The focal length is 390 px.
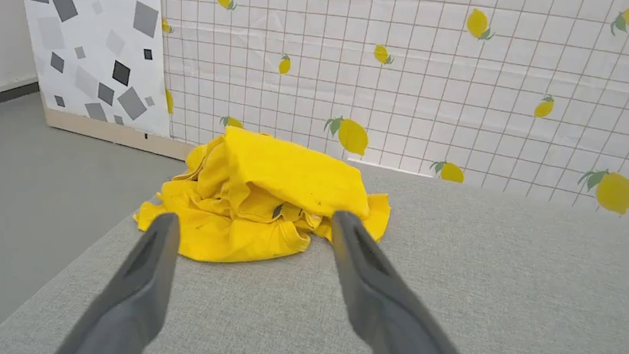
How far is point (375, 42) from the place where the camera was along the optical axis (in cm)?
95.1

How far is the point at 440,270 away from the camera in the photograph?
35.6 cm

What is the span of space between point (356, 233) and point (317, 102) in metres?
0.95

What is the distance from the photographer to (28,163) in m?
1.11

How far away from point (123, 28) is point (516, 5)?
97.2 cm

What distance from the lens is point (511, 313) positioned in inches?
12.61

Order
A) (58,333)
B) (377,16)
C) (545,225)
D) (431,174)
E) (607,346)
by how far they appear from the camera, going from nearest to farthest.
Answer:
(58,333)
(607,346)
(545,225)
(377,16)
(431,174)

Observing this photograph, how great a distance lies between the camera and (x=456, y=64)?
93.4cm

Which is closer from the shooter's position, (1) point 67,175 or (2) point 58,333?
(2) point 58,333

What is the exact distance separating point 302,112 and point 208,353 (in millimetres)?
860

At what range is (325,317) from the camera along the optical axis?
29.4 centimetres

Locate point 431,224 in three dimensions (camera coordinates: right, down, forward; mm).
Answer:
(116, 48, 423)

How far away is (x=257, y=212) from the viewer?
344mm

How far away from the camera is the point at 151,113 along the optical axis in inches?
46.39

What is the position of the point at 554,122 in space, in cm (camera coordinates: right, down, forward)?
(50.5, -11.5, 93.8)

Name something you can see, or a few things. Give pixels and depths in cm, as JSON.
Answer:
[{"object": "garment", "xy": [262, 199], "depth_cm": 34.6}]

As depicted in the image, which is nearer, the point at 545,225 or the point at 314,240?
the point at 314,240

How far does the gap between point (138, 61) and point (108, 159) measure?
33.3 cm
